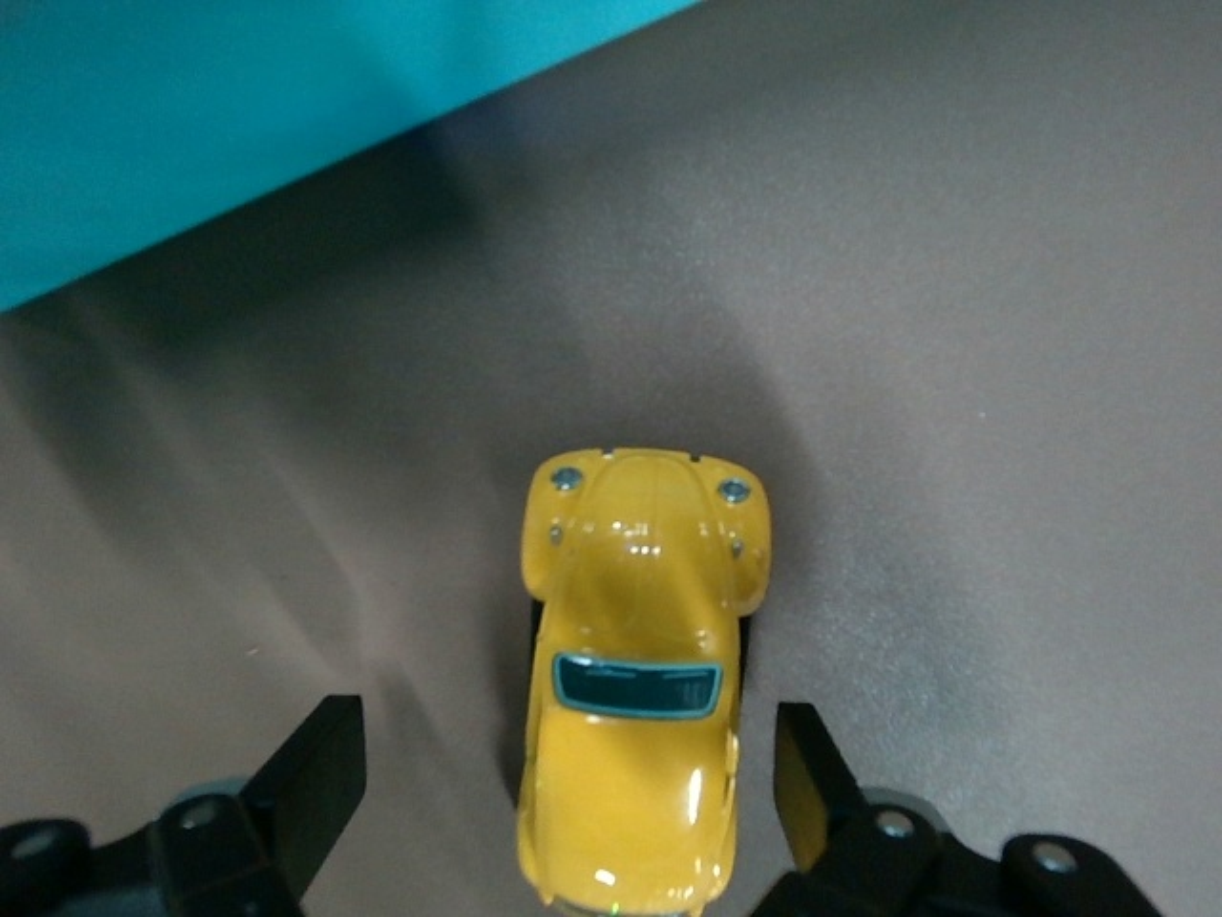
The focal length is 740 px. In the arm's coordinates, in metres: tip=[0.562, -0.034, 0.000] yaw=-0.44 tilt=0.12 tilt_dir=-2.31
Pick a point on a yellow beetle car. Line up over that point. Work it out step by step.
Yellow beetle car: pixel (642, 572)
Going straight down, the gripper lands at: (570, 746)
Gap right in the picture ≈ 0.017 m
Gap up in the picture ≈ 0.049 m
Picture right, in the arm's axes = (cos(yaw), sin(yaw)) = (cos(-0.44), sin(-0.44)) = (0.905, -0.426)
Picture up, in the arm's axes = (-sin(yaw), cos(yaw)) = (0.426, 0.905)
Move = gap right × picture right + gap up × picture up = 0.017 × (0.905, -0.426) + 0.049 × (0.426, 0.905) = (0.036, 0.037) m
Target = tip + move = (0.562, -0.034) + (0.036, 0.037) = (0.598, 0.003) m
Length of the move = √(0.036² + 0.037²) = 0.052 m
Lined up before moving (within 0.02 m)? 0.052 ≥ 0.02, so no
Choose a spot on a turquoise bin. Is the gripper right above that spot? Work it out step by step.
Turquoise bin: pixel (230, 115)
Going straight down, the gripper lands at: (570, 746)
Gap right in the picture ≈ -0.047 m
Gap up in the picture ≈ 0.126 m
Picture right, in the arm's axes = (cos(yaw), sin(yaw)) = (cos(-0.44), sin(-0.44)) = (0.905, -0.426)
Picture up, in the arm's axes = (-sin(yaw), cos(yaw)) = (0.426, 0.905)
Move = gap right × picture right + gap up × picture up = -0.047 × (0.905, -0.426) + 0.126 × (0.426, 0.905) = (0.011, 0.134) m
Target = tip + move = (0.562, -0.034) + (0.011, 0.134) = (0.573, 0.100) m
Length of the move = √(0.011² + 0.134²) = 0.134 m
Lined up (within 0.02 m)? 0.134 ≥ 0.02, so no
